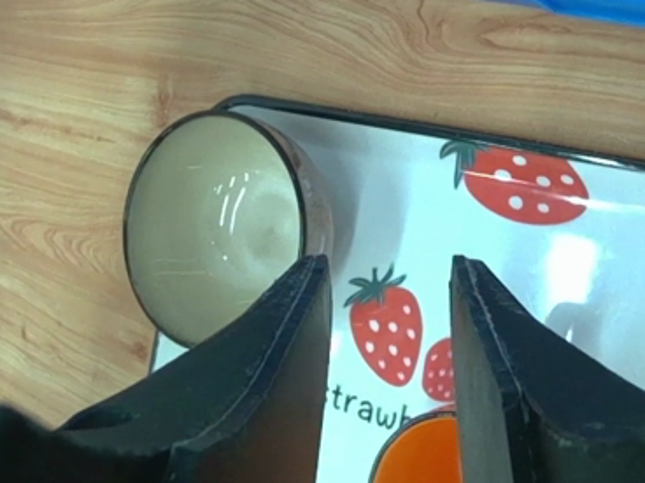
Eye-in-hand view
How far does the camera sit from point (188, 212)? (Unit: cm) -> Roughly 45.9 cm from the viewpoint.
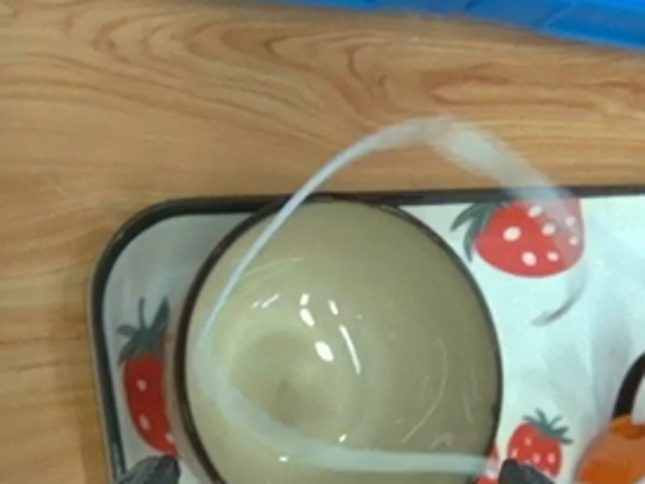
How far does the camera sit from point (105, 216)? (Unit: cm) -> Roughly 40.4 cm from the viewpoint.
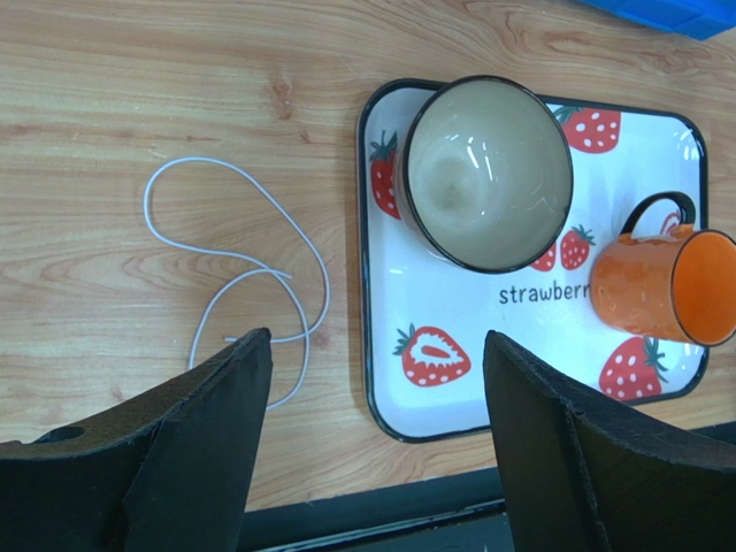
How far does the camera sit from point (662, 204)? (Unit: cm) -> Roughly 46.1 cm from the viewpoint.
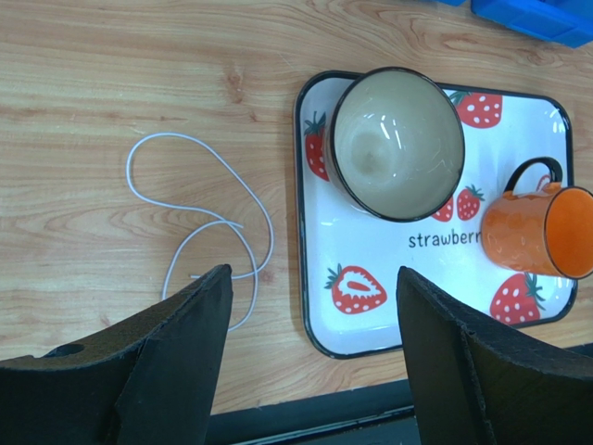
How far does the camera sit from point (238, 285)? (Unit: cm) -> Roughly 35.2 cm from the viewpoint.
